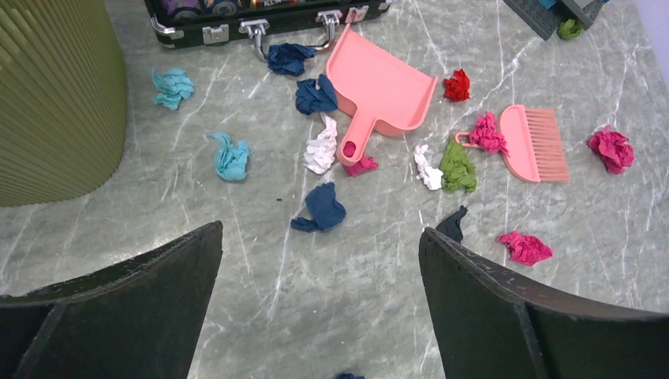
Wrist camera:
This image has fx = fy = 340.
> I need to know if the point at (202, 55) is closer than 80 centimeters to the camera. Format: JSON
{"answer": true}
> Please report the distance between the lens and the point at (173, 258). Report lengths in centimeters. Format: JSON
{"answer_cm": 10.4}
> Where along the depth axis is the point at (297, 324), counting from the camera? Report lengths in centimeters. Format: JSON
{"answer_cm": 35.2}
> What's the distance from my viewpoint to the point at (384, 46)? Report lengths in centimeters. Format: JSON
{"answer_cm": 47.2}
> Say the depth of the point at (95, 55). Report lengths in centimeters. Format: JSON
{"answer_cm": 25.1}
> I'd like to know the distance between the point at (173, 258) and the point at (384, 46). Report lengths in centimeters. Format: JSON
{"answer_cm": 44.6}
